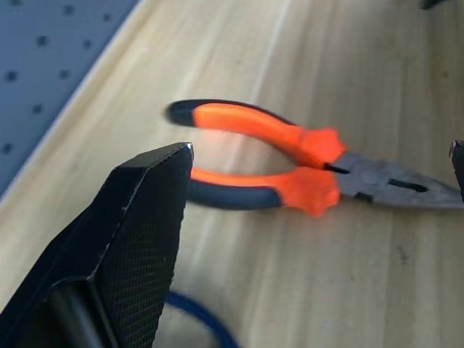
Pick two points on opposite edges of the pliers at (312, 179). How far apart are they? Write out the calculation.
True size: about 3.9 cm
Opposite edges: (310, 215), (317, 128)
Size in the image = sqrt((317 - 310)^2 + (215 - 128)^2) = 87 px
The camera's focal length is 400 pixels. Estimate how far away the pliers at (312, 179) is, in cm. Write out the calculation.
Depth = focal length * true size / size in the image = 400 * 3.9 / 87 = 17.9 cm
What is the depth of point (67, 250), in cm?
6.1
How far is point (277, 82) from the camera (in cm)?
22.3
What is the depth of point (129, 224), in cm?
6.7
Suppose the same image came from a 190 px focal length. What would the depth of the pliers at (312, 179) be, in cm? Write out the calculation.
Depth = focal length * true size / size in the image = 190 * 3.9 / 87 = 8.5 cm
